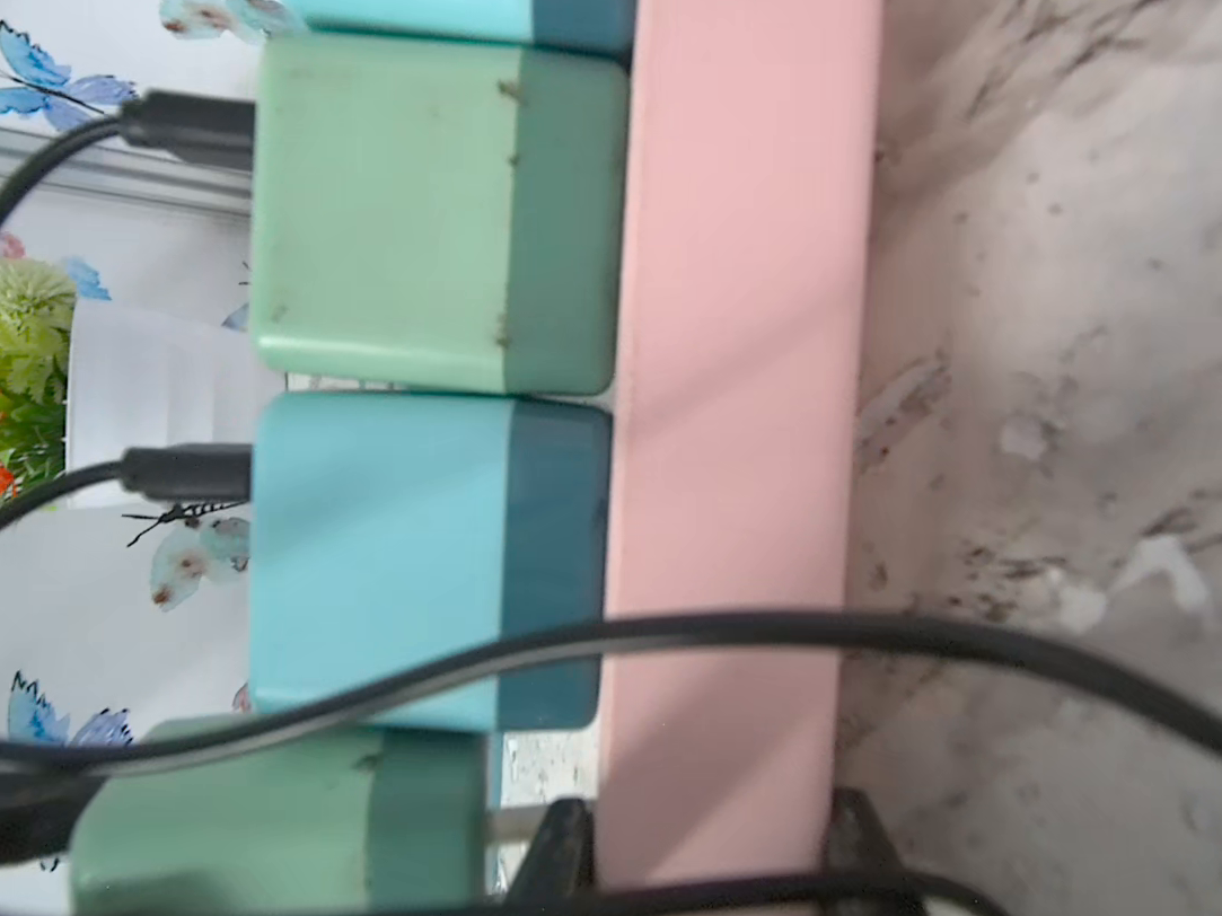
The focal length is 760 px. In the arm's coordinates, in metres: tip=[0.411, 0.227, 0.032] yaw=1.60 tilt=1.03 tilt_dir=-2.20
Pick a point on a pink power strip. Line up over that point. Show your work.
Pink power strip: at (746, 266)
Where the gripper would land: (691, 844)
Offset right in the picture: about 0.023 m
Offset up in the picture: about 0.062 m
Picture right, in the arm's axes = (cos(yaw), sin(yaw)) = (cos(1.60), sin(1.60)) = (-0.029, 1.000)
Picture up, in the arm's axes = (-sin(yaw), cos(yaw)) = (-1.000, -0.029)
Move = offset right * picture right + offset up * picture up = 0.023 * (-0.029, 1.000) + 0.062 * (-1.000, -0.029) = (-0.063, 0.021) m
Goal = tip + move = (0.411, 0.227) + (-0.063, 0.021) = (0.348, 0.248) m
Distance to move = sqrt((-0.063)^2 + 0.021^2) = 0.066 m
Lined up before the move (within 0.02 m)? 0.066 >= 0.02, so no
